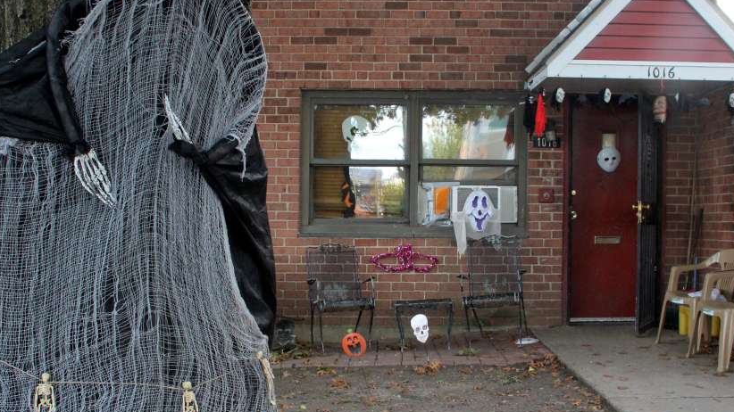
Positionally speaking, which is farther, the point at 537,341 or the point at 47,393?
the point at 537,341

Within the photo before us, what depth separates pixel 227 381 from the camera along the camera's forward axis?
281 centimetres

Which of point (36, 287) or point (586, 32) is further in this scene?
point (586, 32)

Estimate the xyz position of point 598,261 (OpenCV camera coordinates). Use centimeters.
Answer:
(241, 58, 816)

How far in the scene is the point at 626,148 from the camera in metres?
8.15

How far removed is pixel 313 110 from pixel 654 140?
3.48 m

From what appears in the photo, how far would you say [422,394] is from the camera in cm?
602

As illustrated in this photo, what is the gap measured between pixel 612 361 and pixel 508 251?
1617 mm

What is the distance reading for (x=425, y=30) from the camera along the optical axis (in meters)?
7.87

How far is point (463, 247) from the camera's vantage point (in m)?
7.81

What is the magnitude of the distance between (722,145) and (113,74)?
21.5ft

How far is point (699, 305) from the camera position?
6655 millimetres

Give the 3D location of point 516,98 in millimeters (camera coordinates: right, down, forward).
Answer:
(1545, -1114, 8011)

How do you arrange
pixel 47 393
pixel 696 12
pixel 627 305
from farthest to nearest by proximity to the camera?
pixel 627 305 > pixel 696 12 > pixel 47 393

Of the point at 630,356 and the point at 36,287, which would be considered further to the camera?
the point at 630,356

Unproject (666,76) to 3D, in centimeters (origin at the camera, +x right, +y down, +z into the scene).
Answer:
(259, -113, 674)

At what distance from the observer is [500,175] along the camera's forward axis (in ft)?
26.7

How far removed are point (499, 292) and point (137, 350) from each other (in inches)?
217

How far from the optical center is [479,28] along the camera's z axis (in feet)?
25.9

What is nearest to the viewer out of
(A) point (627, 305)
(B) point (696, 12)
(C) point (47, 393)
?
(C) point (47, 393)

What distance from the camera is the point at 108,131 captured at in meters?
2.68

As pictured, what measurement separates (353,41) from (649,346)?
4096mm

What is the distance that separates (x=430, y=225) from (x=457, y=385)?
7.08ft
